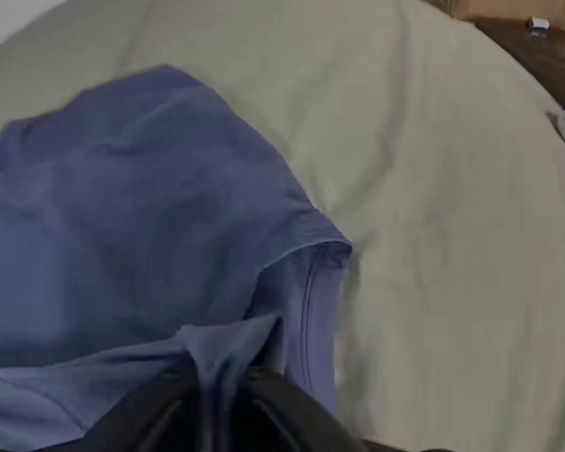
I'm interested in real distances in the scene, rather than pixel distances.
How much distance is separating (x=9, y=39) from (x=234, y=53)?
72.5 cm

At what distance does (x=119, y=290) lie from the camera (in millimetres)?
144

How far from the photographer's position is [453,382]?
0.409 feet

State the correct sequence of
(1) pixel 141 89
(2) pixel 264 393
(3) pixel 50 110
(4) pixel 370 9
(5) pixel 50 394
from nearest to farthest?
(2) pixel 264 393
(5) pixel 50 394
(1) pixel 141 89
(3) pixel 50 110
(4) pixel 370 9

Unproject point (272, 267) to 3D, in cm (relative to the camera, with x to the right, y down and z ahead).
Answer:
(-0.5, 1.9, 13.9)

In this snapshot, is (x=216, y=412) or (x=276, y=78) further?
(x=276, y=78)

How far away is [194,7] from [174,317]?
1.146 ft

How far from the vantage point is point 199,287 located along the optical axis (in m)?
0.14

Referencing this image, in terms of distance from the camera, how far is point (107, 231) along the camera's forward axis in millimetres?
157

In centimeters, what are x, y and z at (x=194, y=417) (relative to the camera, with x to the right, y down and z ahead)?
(-2.3, 5.7, 7.4)

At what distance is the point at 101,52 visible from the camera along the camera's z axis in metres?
0.27

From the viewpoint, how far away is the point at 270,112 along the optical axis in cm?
19.9

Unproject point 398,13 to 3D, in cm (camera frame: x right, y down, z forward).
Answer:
(13.6, -22.0, 25.6)

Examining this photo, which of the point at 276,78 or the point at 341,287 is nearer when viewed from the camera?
the point at 341,287

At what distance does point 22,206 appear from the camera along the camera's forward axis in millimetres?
161

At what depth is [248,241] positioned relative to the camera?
15.0cm

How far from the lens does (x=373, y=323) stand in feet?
0.46

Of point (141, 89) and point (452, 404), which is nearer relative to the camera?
point (452, 404)

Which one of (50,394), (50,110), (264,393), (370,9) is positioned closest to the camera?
(264,393)

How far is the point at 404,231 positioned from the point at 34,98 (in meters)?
0.41

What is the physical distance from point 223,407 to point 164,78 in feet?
0.76

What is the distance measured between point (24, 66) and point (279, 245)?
0.51 m

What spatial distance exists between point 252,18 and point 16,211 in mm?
286
